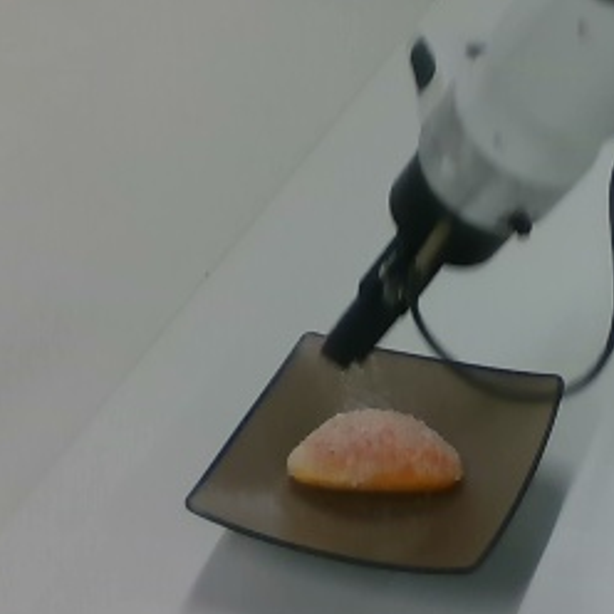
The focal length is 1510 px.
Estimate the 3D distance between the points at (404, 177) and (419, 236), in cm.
3.6
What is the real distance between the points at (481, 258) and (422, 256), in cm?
3.4
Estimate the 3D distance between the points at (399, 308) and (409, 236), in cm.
4.1
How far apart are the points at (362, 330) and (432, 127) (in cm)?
13.2
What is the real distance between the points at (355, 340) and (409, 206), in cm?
9.5
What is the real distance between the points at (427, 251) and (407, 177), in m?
0.044
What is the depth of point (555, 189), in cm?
79.6
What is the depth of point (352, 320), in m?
0.877
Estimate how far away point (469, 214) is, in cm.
81.6
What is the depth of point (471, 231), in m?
0.837
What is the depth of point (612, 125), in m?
0.746
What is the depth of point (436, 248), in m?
0.856
